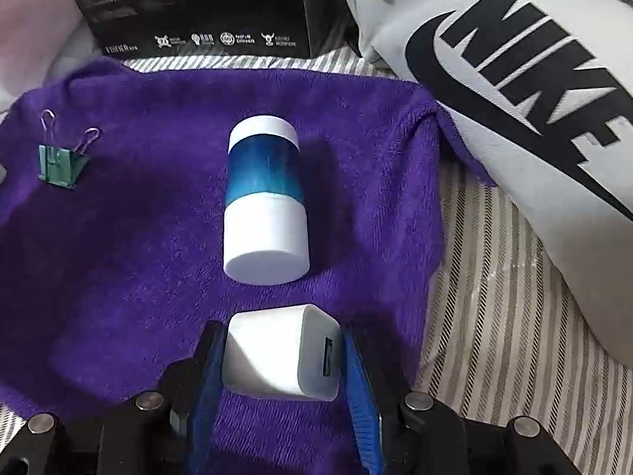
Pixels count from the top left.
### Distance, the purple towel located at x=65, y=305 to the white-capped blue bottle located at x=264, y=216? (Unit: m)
0.129 m.

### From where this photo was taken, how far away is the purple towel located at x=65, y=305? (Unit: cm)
17.8 cm.

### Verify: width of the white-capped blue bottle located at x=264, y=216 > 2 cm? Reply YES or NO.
YES.

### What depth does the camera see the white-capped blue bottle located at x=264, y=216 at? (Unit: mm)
144 mm.

